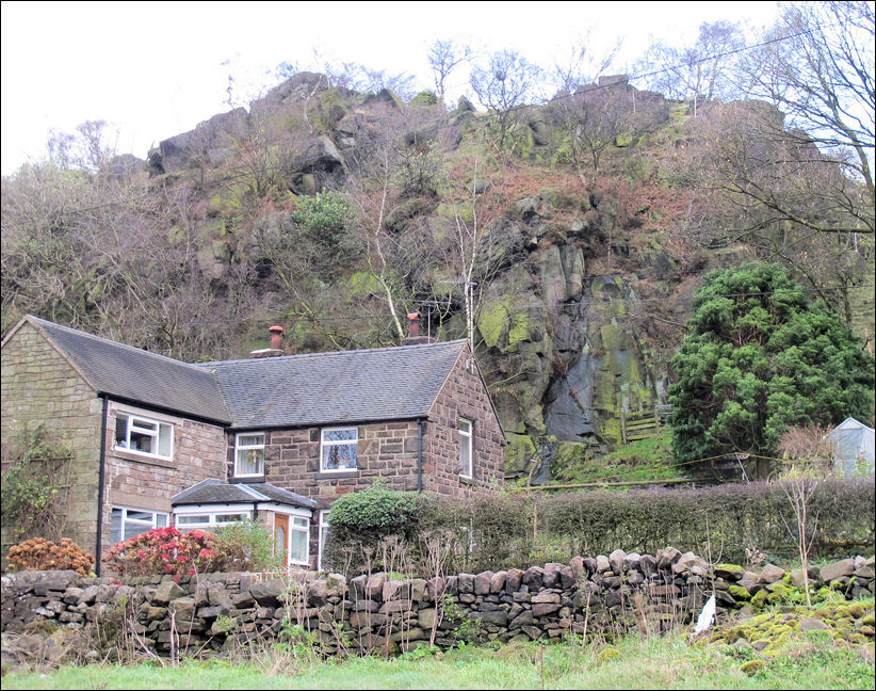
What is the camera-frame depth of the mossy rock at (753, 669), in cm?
999.2
